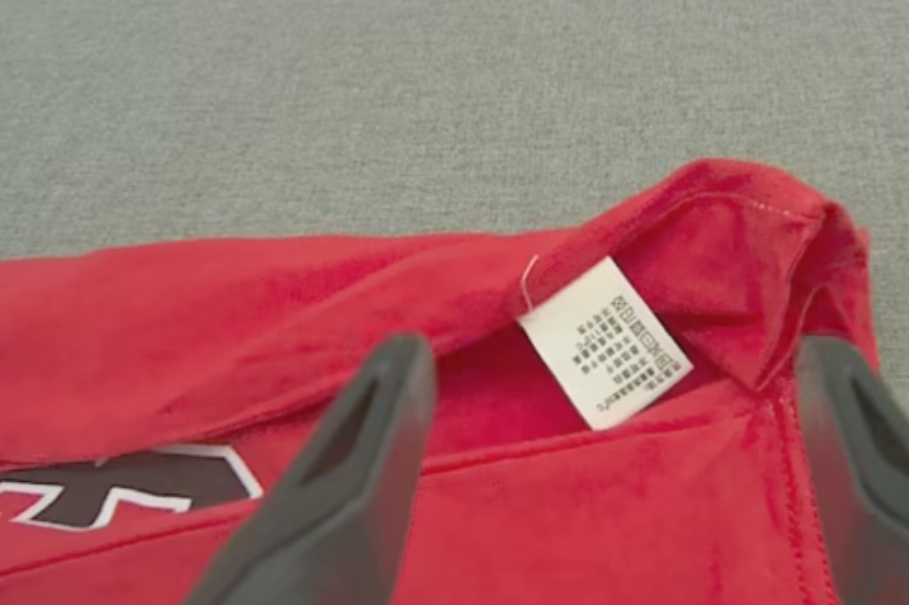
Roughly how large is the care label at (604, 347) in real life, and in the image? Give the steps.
True size ≈ 3.1 cm
Edges: (562, 286), (646, 406)
Size in pixels = √((646 - 562)² + (406 - 286)²) = 146 px
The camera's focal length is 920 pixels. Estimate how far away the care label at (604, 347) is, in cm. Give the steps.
Distance = focal length × true size / size in pixels = 920 × 3.1 / 146 = 19.5 cm
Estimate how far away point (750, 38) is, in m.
0.31
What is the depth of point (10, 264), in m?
0.25
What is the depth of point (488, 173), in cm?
27.3
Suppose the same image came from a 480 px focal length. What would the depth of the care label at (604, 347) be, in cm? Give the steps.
Distance = focal length × true size / size in pixels = 480 × 3.1 / 146 = 10.2 cm
